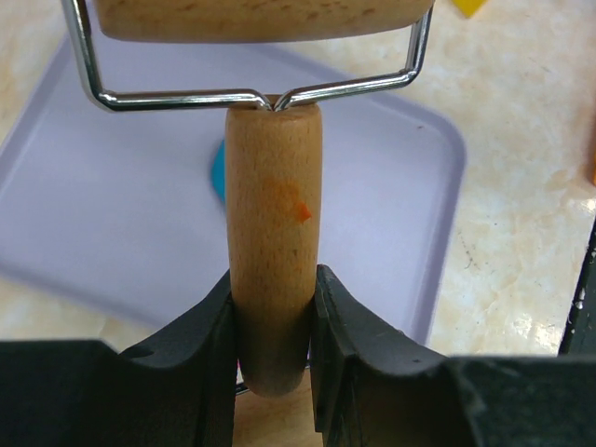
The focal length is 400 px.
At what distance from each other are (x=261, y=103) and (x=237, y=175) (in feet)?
0.06

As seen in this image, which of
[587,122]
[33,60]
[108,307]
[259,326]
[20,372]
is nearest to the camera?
[20,372]

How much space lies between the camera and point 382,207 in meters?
0.31

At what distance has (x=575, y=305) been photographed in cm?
32.7

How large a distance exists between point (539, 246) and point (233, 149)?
32.2 centimetres

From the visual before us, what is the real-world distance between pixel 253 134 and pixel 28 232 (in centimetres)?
23.2

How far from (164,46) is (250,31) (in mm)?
260

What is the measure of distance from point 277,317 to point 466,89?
0.32 m

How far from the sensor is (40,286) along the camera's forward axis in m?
0.24

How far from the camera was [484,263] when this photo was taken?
31.8cm

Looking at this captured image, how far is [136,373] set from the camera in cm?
3.7

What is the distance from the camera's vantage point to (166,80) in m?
0.29

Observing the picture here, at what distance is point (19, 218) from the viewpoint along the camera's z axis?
0.819 ft

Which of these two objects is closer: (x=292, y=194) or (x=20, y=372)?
(x=20, y=372)

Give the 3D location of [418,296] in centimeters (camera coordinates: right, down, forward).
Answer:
(8.8, 5.3, 29.8)

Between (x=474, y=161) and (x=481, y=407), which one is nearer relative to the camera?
(x=481, y=407)

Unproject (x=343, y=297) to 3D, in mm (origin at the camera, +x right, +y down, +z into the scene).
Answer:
(12, 21, 113)

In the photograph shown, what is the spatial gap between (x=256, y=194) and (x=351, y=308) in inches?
1.55

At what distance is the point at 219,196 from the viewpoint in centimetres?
28.0

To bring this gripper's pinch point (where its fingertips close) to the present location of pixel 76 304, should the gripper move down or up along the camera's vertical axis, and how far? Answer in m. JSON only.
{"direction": "down", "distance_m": 0.032}

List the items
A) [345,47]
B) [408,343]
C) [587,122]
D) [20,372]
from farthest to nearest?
[587,122]
[345,47]
[408,343]
[20,372]

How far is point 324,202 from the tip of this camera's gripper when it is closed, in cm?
15.4

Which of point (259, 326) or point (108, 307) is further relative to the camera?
point (108, 307)

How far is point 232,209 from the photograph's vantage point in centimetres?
9.8

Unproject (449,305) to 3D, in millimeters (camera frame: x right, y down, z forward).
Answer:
(112, 61, 303)

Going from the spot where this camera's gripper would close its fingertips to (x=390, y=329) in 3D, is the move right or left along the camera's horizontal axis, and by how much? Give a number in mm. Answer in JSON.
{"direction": "right", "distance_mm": 28}

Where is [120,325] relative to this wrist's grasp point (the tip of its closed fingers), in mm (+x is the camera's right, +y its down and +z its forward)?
(-106, 46, 101)
